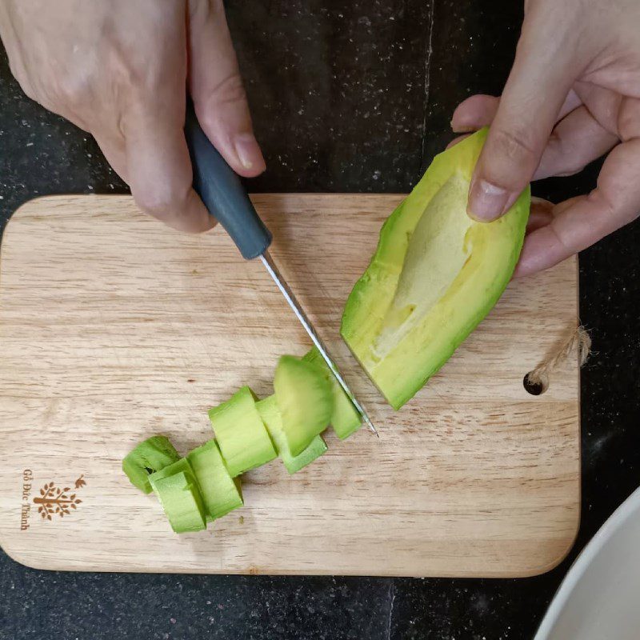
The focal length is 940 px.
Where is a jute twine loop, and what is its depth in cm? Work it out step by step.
Position in the image: (562, 355)
Endpoints: (530, 383), (589, 335)
Apparent span = √((589 − 530)² + (383 − 335)²) = 76 px
Real span ≈ 3.6 cm
Depth = focal length × real span / apparent span = 940 × 3.6 / 76 = 44.5 cm
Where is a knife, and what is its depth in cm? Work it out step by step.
Position in the image: (245, 227)
Endpoints: (187, 100), (377, 434)
Apparent span = √((377 − 187)² + (434 − 100)²) = 384 px
Real span ≈ 15.5 cm
Depth = focal length × real span / apparent span = 940 × 15.5 / 384 = 37.9 cm
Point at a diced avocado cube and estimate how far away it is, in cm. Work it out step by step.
Position in the image: (302, 401)
Endpoints: (297, 358), (306, 448)
Apparent span = √((306 − 297)² + (448 − 358)²) = 90 px
Real span ≈ 4.0 cm
Depth = focal length × real span / apparent span = 940 × 4.0 / 90 = 41.8 cm
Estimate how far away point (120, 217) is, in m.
0.443
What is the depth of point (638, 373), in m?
0.488
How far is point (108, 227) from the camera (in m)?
0.443
